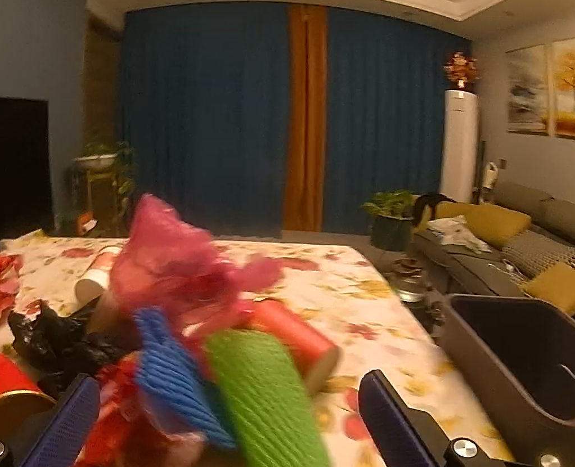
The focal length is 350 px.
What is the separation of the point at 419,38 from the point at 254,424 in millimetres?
3887

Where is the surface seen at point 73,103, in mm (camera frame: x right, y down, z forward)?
(-1530, -1047, 2134)

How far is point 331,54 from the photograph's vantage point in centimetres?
307.3

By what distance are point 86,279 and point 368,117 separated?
3.28m

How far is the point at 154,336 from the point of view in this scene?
0.19 metres

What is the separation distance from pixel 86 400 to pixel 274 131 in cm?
329.2

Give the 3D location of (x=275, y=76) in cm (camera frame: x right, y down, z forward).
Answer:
(-5.8, -150.0, 309.5)

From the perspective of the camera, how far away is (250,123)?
3.18m

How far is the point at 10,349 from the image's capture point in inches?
11.02

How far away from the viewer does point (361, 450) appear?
21.6 cm

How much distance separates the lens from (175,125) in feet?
10.21

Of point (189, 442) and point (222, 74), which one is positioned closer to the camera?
point (189, 442)

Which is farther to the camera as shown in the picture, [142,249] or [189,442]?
[142,249]

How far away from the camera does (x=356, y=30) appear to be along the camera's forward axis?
3.03 metres

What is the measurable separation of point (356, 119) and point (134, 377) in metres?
3.38

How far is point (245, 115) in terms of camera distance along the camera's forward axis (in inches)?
124.17

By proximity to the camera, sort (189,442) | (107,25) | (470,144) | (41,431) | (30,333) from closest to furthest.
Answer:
(41,431) → (189,442) → (30,333) → (107,25) → (470,144)

